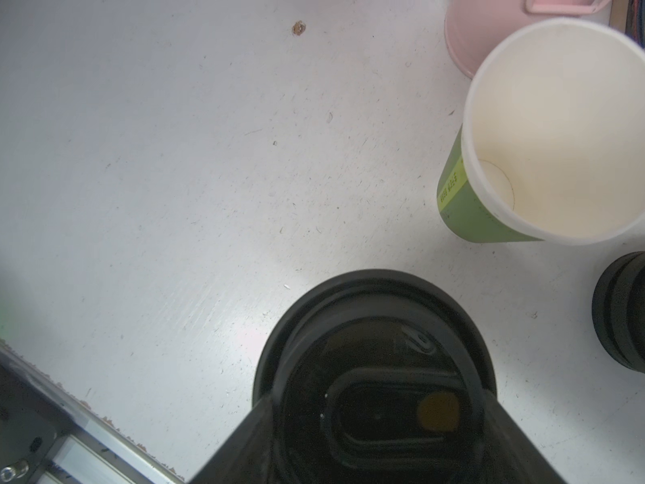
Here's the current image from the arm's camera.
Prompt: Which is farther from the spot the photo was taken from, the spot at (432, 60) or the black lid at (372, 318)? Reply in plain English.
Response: Between the black lid at (372, 318) and the spot at (432, 60), the one that lies farther from the camera is the spot at (432, 60).

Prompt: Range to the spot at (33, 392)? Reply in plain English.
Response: The spot at (33, 392) appears at a camera distance of 22.8 cm.

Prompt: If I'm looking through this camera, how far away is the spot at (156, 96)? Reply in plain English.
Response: In this image, the depth of the spot at (156, 96) is roughly 24.8 cm.

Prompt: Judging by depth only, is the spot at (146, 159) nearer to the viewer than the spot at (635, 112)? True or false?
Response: false

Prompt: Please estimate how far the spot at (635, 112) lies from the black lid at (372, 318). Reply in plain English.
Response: The estimated distance from the black lid at (372, 318) to the spot at (635, 112) is 13.4 cm.

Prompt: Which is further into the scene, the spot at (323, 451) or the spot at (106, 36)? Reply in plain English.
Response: Between the spot at (323, 451) and the spot at (106, 36), the object deeper in the scene is the spot at (106, 36).

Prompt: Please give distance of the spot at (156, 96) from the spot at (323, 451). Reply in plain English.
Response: The distance from the spot at (156, 96) to the spot at (323, 451) is 27.7 cm.

